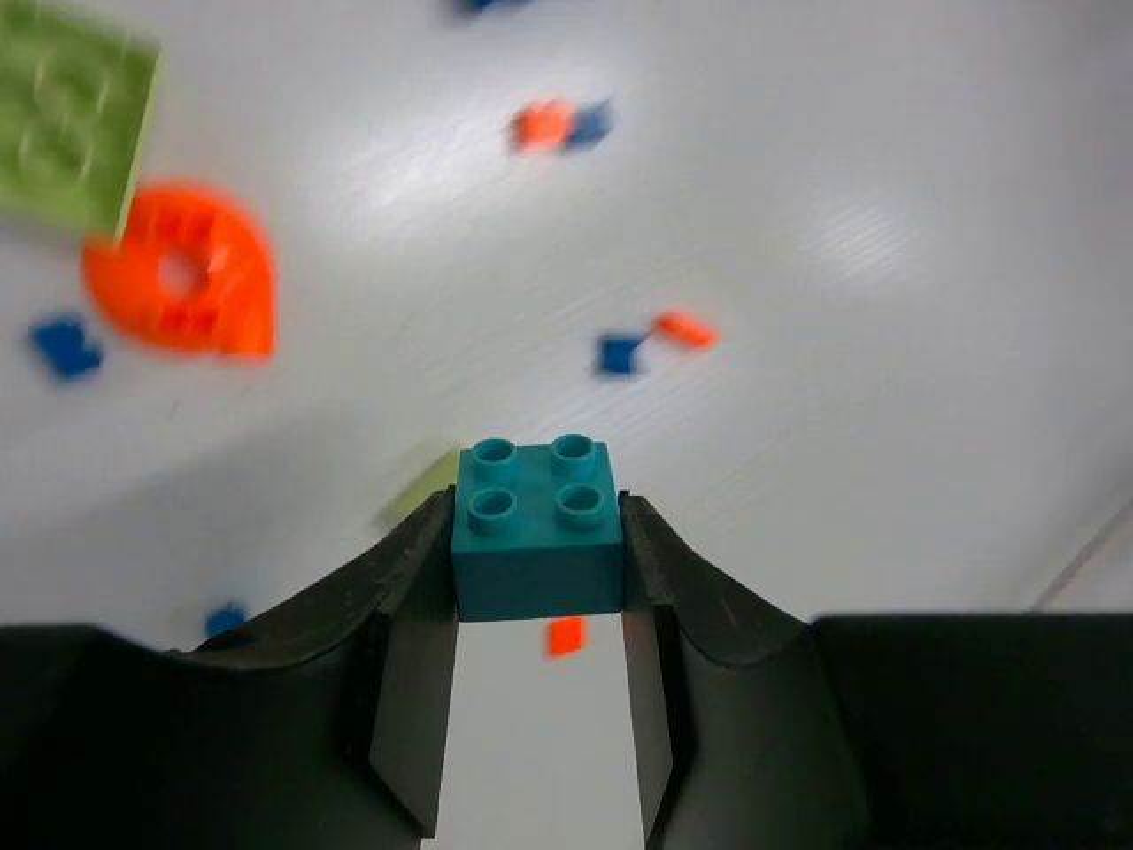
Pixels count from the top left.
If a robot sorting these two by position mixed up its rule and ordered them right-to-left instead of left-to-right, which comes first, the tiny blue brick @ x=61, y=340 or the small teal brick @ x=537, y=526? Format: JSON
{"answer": "the small teal brick"}
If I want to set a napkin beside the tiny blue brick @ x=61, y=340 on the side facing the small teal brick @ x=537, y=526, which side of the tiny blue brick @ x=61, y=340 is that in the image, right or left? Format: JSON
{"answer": "right"}
